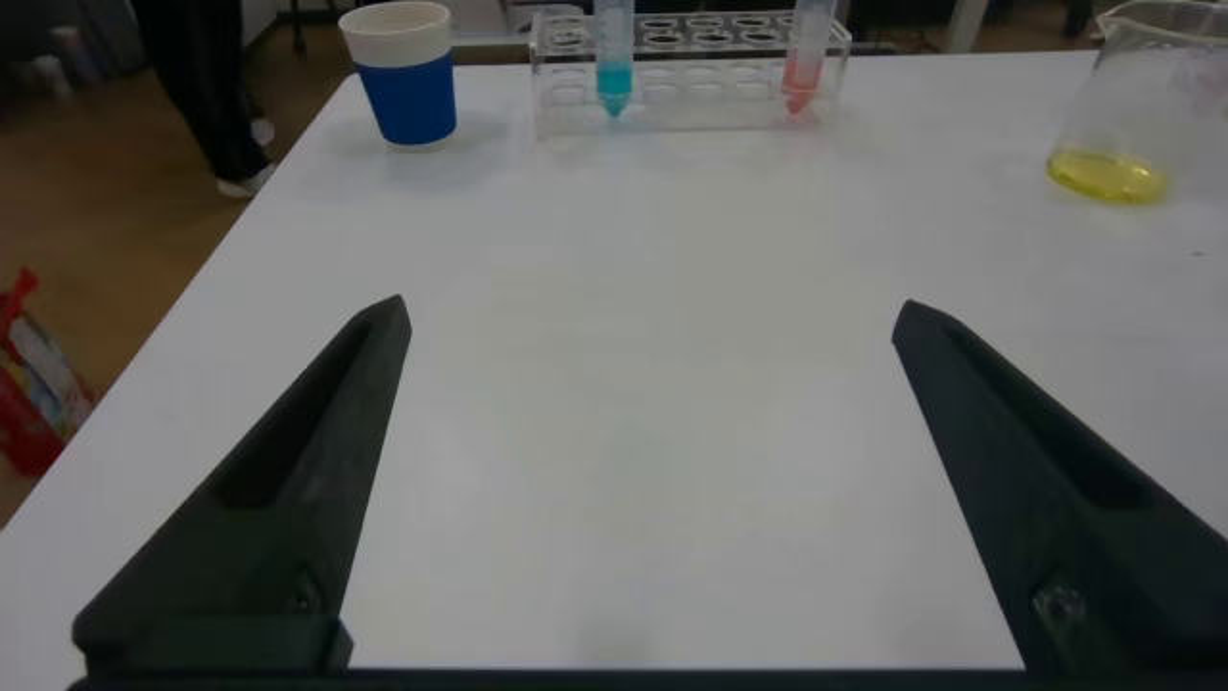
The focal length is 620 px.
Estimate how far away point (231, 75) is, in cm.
168.4
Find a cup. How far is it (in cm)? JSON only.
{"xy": [419, 93], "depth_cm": 45.0}
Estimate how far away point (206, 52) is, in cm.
159.8
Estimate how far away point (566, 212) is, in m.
0.417
